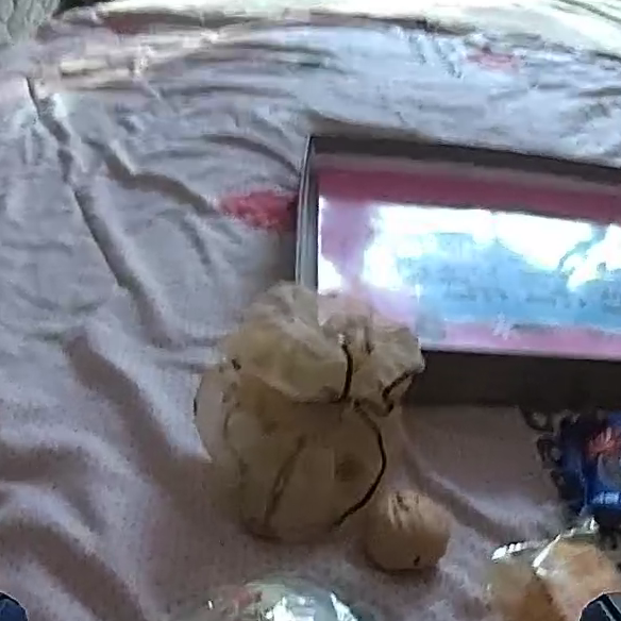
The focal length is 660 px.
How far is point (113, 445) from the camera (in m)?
0.276
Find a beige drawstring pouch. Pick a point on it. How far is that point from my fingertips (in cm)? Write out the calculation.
Where the fingertips would meet: pixel (307, 578), depth ~ 13.1 cm
Beige drawstring pouch: pixel (304, 412), depth ~ 24.9 cm
Forward = object depth - fingertip depth = 24.9 - 13.1 = 11.8 cm
Right of the fingertips ~ -0.1 cm
Down from the fingertips ~ -3.3 cm
Straight-line distance = sqrt(forward**2 + right**2 + down**2) = sqrt(11.8**2 + (-0.1)**2 + (-3.3)**2) = 12.3 cm
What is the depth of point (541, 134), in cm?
52.7
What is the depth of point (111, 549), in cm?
23.8
